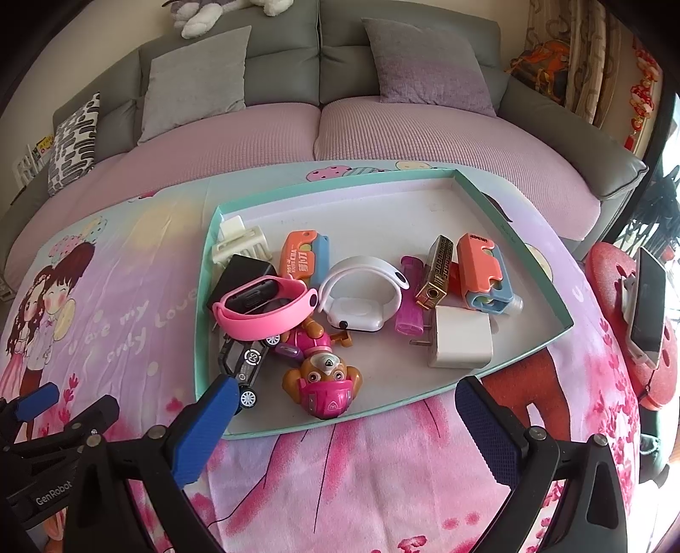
Which half, bottom or top, does the white charger @ x=459, y=342 occupy after the frame is given a three-quarter turn clockwise? Top
Reading the picture like a line of English text, which of the black toy car @ x=242, y=360 or the white charger @ x=459, y=342 would you reach first? The black toy car
To push the white watch @ x=352, y=314 toward the black toy car @ x=242, y=360, which side of the white watch @ x=352, y=314 does my hand go on, right or left, from the camera's view? Right
